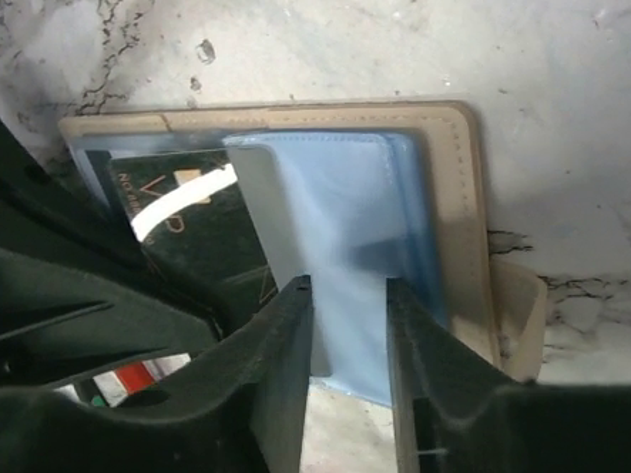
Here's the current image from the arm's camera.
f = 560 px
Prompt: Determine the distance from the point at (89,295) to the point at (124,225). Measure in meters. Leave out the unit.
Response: 0.032

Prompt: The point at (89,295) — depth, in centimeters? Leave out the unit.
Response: 18.8

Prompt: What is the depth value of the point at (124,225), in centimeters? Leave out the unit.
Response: 21.1

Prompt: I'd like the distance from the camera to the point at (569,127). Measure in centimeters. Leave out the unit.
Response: 10.6

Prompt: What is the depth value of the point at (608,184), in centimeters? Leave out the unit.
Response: 10.7

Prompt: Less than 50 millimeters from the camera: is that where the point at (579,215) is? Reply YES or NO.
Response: NO.

